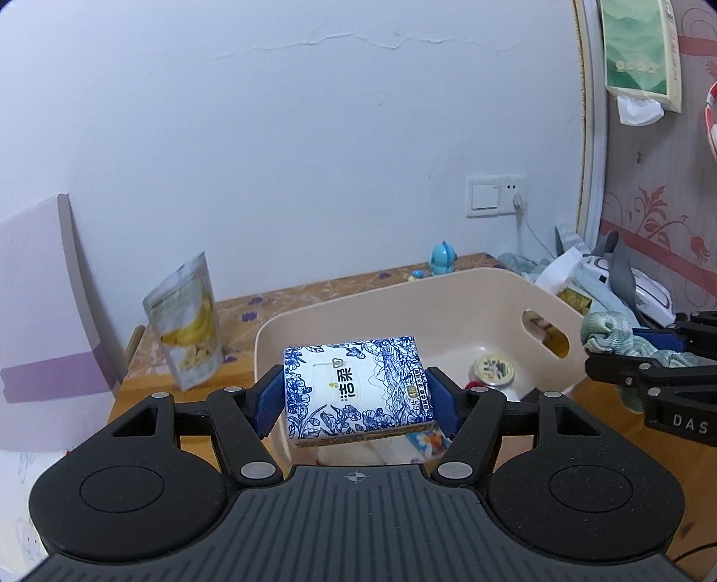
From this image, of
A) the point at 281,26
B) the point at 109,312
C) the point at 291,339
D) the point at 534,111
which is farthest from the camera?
the point at 534,111

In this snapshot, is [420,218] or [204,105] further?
[420,218]

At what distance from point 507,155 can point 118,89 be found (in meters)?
0.787

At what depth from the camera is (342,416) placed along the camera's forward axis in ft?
0.407

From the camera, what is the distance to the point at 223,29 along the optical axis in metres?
0.395

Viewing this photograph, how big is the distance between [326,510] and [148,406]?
0.065 m

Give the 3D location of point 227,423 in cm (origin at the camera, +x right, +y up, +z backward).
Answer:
(-3.4, -3.4, -7.9)

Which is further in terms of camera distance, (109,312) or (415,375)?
(109,312)

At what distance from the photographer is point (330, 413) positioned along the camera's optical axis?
124mm

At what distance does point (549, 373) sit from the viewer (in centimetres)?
32.4

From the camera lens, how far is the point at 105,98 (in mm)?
381

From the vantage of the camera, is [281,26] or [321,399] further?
[281,26]

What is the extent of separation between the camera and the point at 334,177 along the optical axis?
572 millimetres

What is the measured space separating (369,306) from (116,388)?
0.554 metres

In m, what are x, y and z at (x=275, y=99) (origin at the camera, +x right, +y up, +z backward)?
(-0.137, 0.326, -0.482)

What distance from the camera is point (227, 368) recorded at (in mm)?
438

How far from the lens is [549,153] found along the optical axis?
0.661 metres

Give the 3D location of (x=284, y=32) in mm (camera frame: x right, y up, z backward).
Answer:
(-123, 440, -427)

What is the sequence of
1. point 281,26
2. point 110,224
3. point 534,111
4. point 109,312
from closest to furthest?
point 281,26 → point 110,224 → point 109,312 → point 534,111

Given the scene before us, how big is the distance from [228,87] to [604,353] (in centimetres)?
60.1

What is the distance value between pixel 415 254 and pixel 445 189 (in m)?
0.150

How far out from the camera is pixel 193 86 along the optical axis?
43.0 centimetres

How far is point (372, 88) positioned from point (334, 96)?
0.227ft
